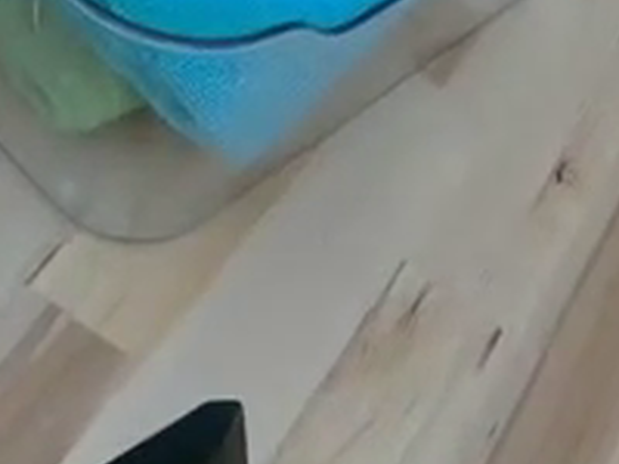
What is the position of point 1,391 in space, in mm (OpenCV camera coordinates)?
(-80, 42, 267)

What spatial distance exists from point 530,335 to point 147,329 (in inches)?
4.79

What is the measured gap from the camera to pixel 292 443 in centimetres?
28.1

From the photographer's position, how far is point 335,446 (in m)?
0.28

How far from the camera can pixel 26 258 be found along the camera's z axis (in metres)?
0.29

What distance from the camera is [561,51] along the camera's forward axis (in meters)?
0.39

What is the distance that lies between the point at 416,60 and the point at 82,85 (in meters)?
0.12

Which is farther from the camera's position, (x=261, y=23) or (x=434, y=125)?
(x=434, y=125)

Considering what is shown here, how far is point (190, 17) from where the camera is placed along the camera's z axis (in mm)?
281

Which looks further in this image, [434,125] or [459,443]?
[434,125]

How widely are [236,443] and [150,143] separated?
225 millimetres

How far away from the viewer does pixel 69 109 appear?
0.31 m

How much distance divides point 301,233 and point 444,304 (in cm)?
5.0

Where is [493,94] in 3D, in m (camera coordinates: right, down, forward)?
(0.068, -0.050, 0.366)

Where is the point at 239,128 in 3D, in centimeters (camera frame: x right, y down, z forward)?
(-2.0, -3.0, 29.6)

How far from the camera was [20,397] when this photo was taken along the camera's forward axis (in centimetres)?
26.7

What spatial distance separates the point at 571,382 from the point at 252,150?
12.4 cm

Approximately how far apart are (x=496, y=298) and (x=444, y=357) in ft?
0.10

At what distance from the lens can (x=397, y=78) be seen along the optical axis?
356 millimetres

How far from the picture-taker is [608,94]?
382 mm
